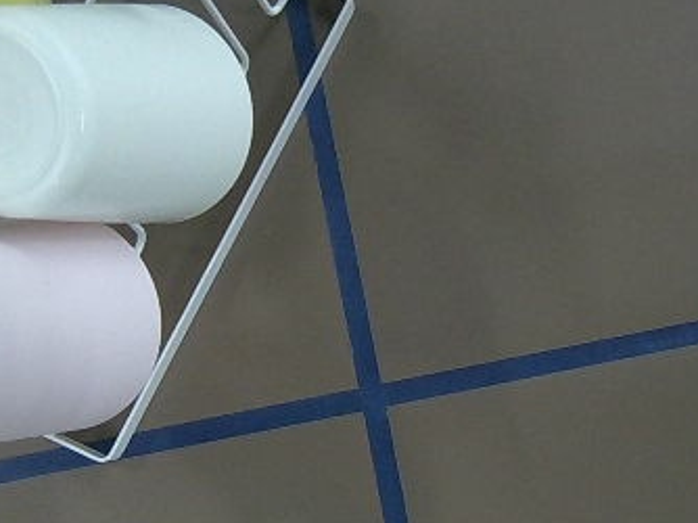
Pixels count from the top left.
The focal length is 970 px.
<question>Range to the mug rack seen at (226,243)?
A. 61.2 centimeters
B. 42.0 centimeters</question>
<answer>B</answer>
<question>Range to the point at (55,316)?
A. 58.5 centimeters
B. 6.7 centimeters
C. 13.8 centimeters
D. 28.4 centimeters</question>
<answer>D</answer>
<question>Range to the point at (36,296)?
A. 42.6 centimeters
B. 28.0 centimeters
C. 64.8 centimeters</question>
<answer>B</answer>
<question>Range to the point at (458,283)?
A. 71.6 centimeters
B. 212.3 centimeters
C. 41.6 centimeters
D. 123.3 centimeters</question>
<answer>C</answer>
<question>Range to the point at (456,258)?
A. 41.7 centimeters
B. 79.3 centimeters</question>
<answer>A</answer>
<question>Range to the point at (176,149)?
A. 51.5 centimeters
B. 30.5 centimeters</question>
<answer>B</answer>
